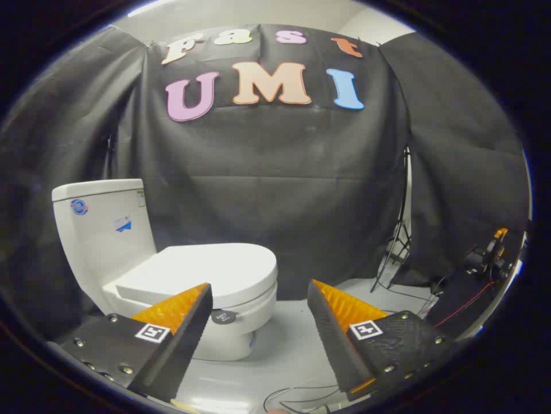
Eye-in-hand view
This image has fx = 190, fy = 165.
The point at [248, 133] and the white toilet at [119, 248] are 703 mm apart.
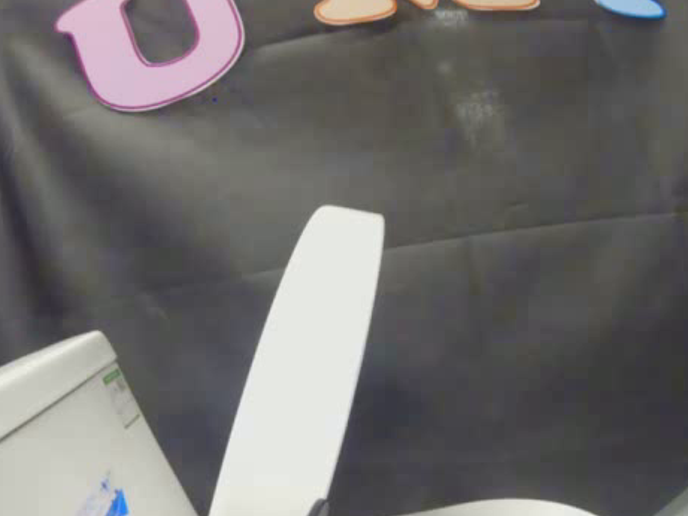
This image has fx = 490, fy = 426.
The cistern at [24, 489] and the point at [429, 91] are 692 mm apart.
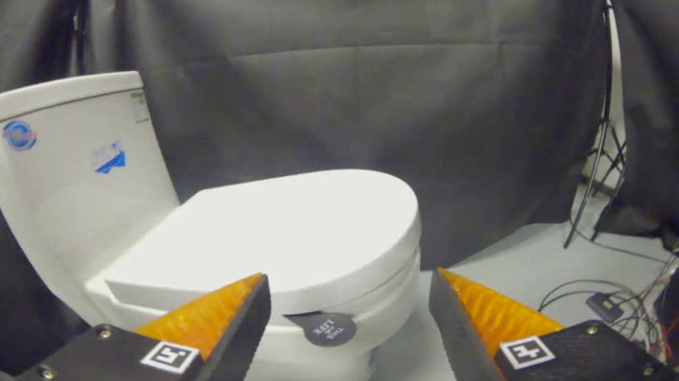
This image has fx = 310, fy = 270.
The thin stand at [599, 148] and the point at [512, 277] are 528 mm apart.
